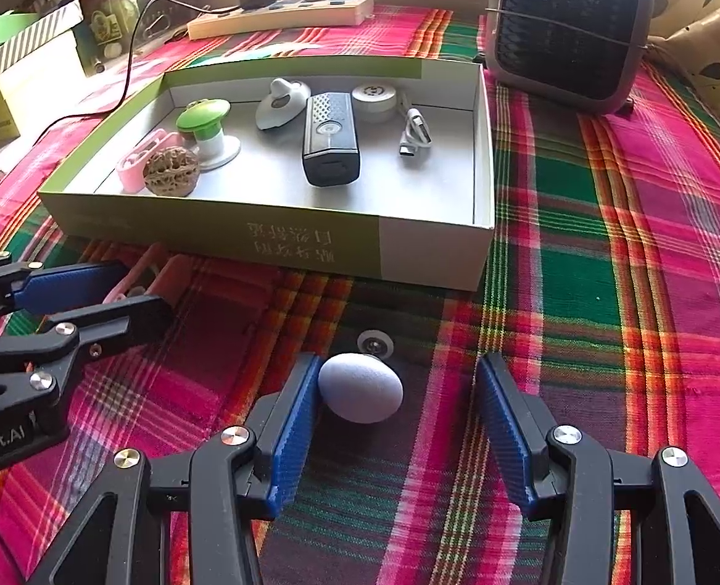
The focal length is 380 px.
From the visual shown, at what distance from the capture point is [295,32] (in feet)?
1.168

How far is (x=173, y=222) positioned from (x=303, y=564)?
13.7 cm

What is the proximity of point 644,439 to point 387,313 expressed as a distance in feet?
0.361

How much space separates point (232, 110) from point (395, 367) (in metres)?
0.219

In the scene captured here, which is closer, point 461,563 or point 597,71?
point 461,563

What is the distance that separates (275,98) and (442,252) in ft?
0.510

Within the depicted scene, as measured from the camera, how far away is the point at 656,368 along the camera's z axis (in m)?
0.116

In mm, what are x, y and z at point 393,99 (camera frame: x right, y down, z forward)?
(18, -113, 202)

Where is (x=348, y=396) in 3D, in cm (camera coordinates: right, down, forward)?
(-0.4, 3.0, 10.8)

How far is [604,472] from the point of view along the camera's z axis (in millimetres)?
60

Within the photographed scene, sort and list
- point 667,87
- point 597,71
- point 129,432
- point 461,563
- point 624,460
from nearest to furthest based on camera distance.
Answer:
point 624,460
point 461,563
point 129,432
point 597,71
point 667,87

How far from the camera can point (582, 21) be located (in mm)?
168

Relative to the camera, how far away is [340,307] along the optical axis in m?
0.146

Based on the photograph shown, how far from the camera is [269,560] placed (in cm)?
9.5

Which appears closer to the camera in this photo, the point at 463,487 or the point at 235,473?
the point at 235,473

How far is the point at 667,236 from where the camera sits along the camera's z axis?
153mm

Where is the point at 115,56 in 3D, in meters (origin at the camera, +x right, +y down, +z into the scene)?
(-0.424, -0.378, 0.445)

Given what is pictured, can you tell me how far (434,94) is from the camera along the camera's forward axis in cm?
21.4

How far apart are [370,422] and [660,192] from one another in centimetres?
21.4

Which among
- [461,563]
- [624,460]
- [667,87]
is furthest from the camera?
[667,87]

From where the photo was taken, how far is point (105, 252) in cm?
17.3

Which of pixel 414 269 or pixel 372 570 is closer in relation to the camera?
pixel 372 570

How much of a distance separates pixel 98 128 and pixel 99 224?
0.280 feet
